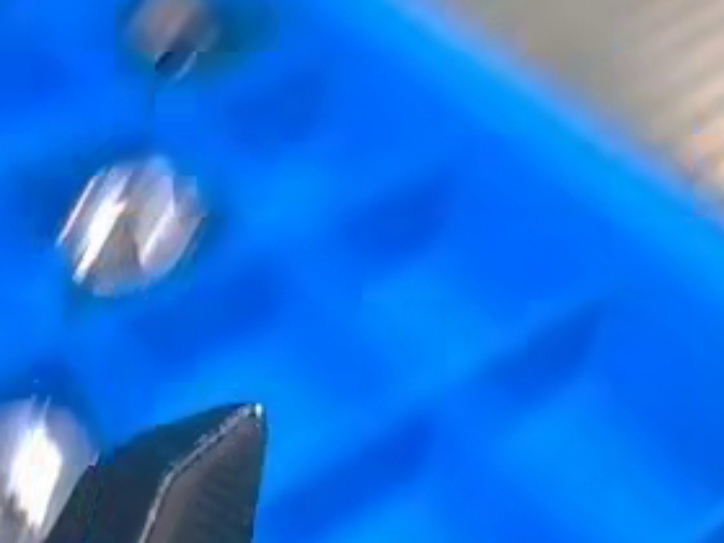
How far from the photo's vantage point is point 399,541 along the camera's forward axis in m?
0.197

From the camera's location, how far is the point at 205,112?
0.267 meters

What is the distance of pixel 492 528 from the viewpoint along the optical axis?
191 mm

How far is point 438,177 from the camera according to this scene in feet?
0.810

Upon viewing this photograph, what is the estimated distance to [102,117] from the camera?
0.876 ft

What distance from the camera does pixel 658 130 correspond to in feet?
1.086

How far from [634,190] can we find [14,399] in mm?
132

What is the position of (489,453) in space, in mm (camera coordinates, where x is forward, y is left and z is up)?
(195, -25, -36)

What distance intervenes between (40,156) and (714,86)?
226 mm

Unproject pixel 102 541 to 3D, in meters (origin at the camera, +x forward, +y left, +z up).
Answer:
(0.074, 0.019, -0.020)

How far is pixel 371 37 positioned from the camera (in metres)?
0.252

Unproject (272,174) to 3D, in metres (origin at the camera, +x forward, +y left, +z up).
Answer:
(0.261, 0.022, 0.024)

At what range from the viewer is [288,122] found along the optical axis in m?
0.273

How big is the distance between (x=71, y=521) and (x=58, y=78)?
0.219 metres

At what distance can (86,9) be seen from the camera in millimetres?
301

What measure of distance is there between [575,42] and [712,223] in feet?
0.563
